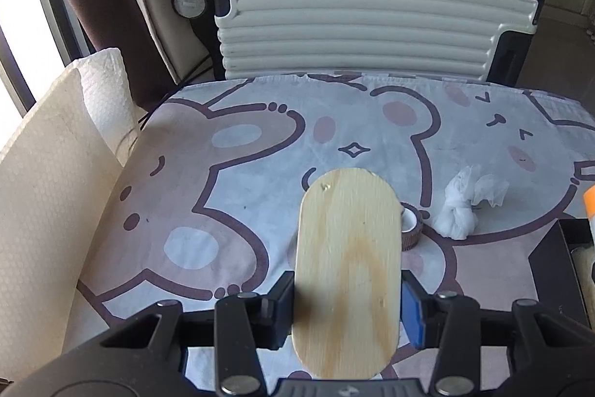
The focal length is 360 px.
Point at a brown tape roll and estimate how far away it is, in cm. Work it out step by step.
Pixel: (411, 218)
Opposite edges: (412, 205), (412, 247)
Span in the image = 247 - 205 = 42 px
True span ~ 4.2 cm
Distance = focal length * true span / span in the image = 360 * 4.2 / 42 = 36.0 cm
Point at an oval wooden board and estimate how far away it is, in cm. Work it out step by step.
Pixel: (349, 249)
Opposite edges: (295, 271), (400, 275)
Span in the image = sqrt((400 - 295)**2 + (275 - 271)**2) = 105 px
True span ~ 4.2 cm
Distance = focal length * true span / span in the image = 360 * 4.2 / 105 = 14.4 cm
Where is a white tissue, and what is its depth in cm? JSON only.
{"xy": [455, 223], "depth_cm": 35.0}
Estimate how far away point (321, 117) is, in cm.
47.6
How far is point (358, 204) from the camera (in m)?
0.150
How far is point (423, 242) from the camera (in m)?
0.363
